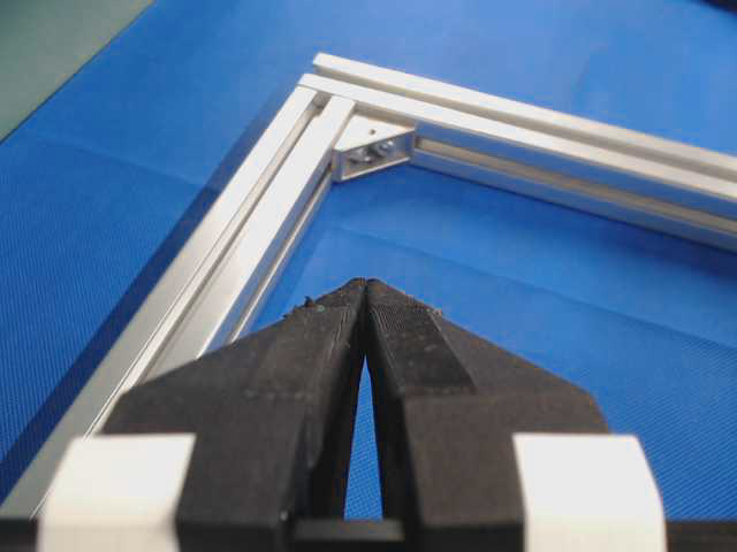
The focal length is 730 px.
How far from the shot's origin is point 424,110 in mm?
324

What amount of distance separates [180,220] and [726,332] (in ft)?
0.739

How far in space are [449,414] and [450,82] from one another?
0.339 meters

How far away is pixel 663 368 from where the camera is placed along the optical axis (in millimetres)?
274

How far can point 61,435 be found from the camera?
20.5 centimetres

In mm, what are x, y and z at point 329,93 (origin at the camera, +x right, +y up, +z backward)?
(-11, 80, -328)

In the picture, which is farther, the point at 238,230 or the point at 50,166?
the point at 50,166

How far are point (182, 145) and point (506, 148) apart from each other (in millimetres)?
148

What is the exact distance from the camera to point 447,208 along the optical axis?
1.062 ft

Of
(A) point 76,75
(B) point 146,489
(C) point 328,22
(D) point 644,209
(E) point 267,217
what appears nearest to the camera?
(B) point 146,489

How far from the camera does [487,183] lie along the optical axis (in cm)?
33.4

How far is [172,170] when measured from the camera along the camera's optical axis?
0.328 m

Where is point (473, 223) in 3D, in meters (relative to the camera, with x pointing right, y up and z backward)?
(0.052, 0.021, -0.318)

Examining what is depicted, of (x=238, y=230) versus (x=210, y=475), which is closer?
(x=210, y=475)

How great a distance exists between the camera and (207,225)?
10.47 inches

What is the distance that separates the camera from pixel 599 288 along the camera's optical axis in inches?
11.74

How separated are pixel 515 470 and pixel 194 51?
370 mm

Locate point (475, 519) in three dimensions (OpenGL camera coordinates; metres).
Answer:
(0.010, -0.021, -0.061)

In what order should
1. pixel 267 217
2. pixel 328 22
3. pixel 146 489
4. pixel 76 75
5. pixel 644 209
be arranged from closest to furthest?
pixel 146 489 → pixel 267 217 → pixel 644 209 → pixel 76 75 → pixel 328 22

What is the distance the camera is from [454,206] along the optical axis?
0.325 metres

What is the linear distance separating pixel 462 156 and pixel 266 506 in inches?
11.14

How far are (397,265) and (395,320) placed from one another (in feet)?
0.607

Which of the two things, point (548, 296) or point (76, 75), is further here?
point (76, 75)
